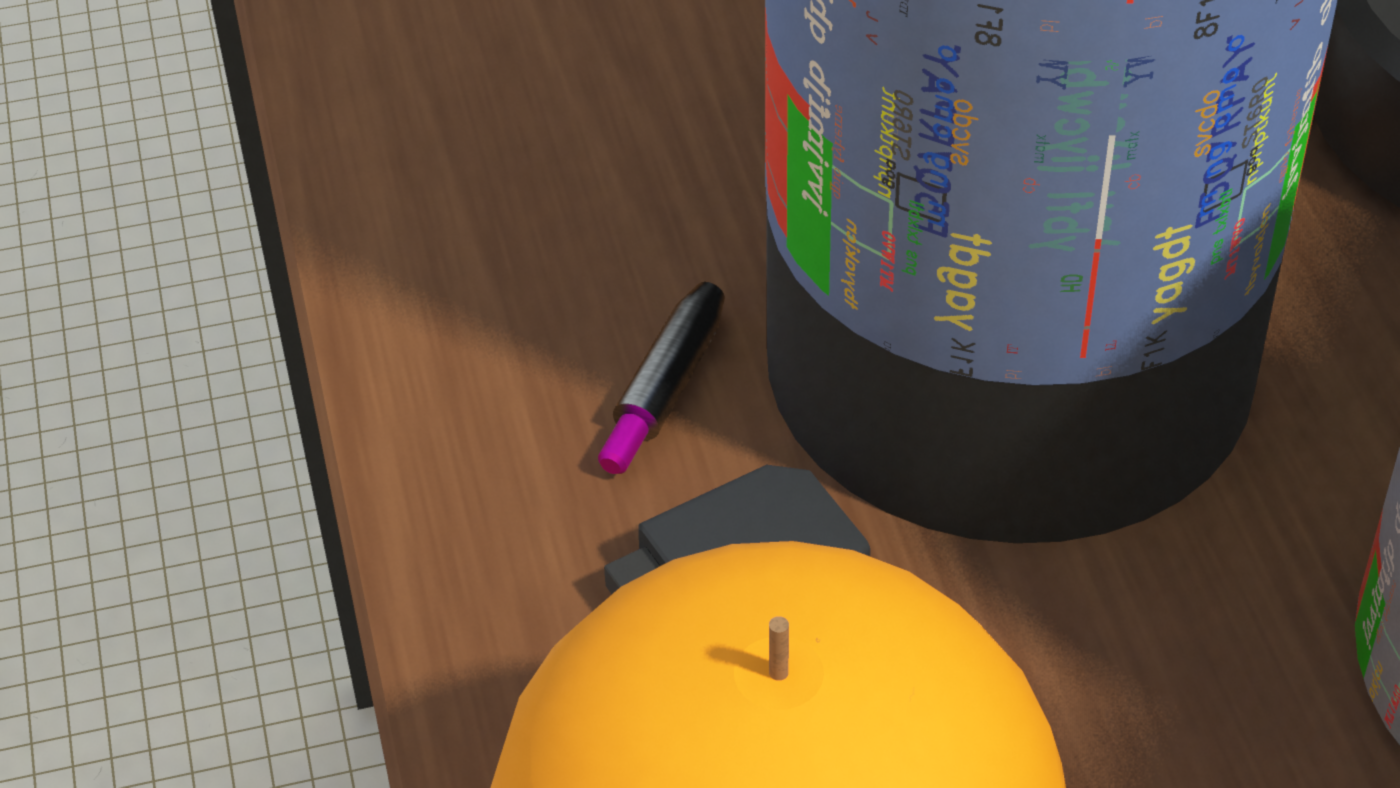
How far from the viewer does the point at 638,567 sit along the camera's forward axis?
419 mm

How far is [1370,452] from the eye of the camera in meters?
0.444

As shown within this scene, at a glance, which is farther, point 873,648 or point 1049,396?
point 1049,396

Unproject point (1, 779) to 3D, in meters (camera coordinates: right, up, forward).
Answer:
(-0.398, -0.220, 1.452)

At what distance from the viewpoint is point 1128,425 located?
0.413 metres

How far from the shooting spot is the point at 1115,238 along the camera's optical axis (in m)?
0.379

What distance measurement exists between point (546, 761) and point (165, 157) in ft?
5.023

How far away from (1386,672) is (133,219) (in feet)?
4.804

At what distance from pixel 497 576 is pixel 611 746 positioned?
0.358 ft

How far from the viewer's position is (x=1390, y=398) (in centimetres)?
45.2

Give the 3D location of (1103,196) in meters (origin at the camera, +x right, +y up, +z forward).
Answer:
(0.059, 0.029, 0.372)

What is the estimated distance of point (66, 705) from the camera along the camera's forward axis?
148.6 centimetres

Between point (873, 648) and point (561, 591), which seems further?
point (561, 591)

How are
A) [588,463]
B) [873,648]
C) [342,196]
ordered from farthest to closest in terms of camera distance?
[342,196] > [588,463] > [873,648]

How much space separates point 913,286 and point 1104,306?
0.096 ft

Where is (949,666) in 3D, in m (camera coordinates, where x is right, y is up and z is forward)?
(0.032, -0.035, 0.331)

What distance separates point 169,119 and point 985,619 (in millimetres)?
1491

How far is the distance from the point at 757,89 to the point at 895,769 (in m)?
0.222

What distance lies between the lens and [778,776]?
316mm

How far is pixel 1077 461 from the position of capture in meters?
0.417

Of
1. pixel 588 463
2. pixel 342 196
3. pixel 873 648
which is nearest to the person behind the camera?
pixel 873 648

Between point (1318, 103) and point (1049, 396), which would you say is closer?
point (1049, 396)

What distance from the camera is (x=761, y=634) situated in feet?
1.078
